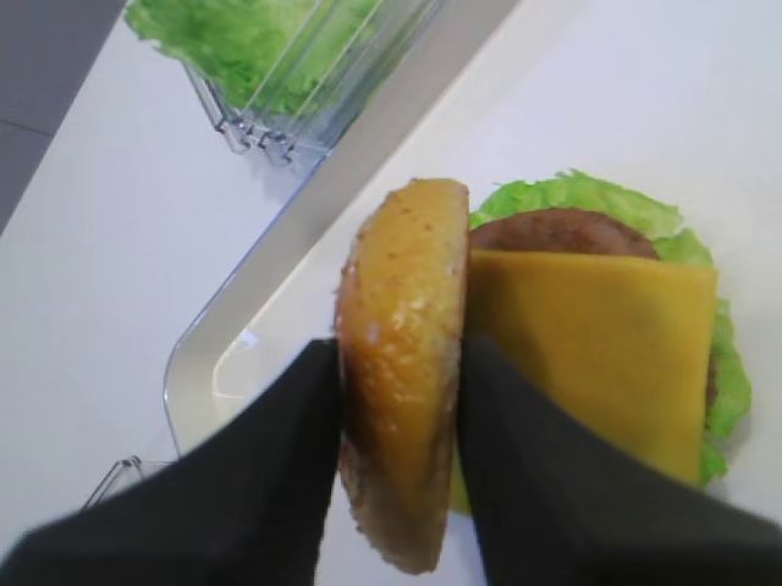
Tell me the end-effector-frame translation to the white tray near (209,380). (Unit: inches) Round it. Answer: It's 4 in to the left, 5 in down and 8 in forward in the gripper's frame.
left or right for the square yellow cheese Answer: Right, no doubt.
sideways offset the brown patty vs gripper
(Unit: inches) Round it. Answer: Best guess: 2 in to the right.
